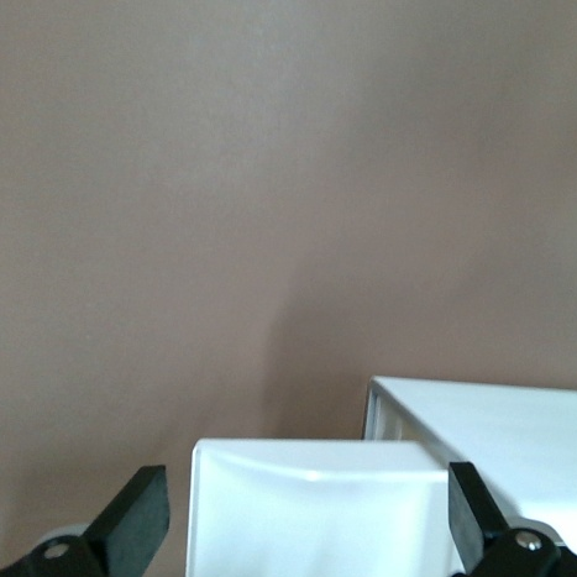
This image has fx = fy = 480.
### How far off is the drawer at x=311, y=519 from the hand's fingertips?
20.0 centimeters

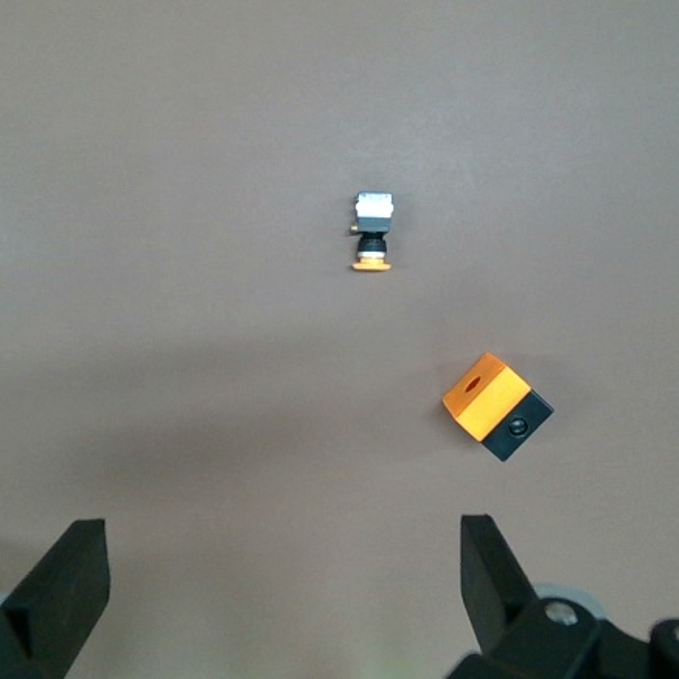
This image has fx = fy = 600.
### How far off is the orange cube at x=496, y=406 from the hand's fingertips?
44.2 centimeters

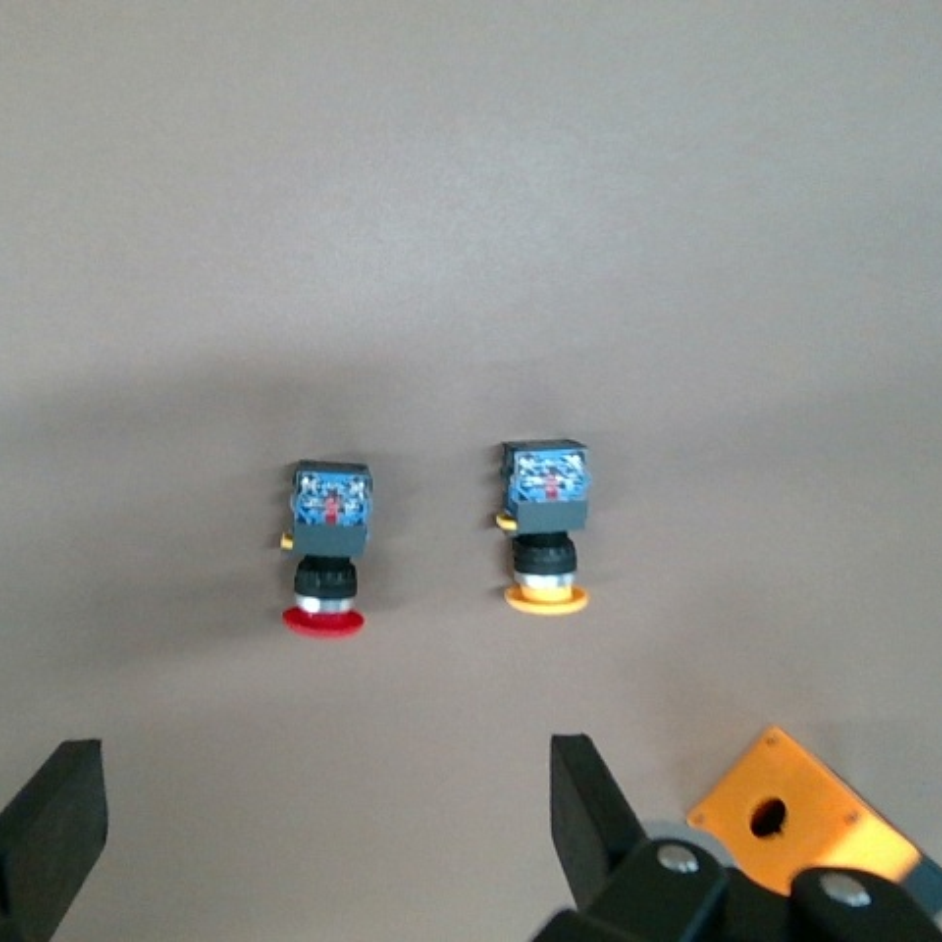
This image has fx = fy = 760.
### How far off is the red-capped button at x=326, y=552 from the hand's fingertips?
17.8 centimeters

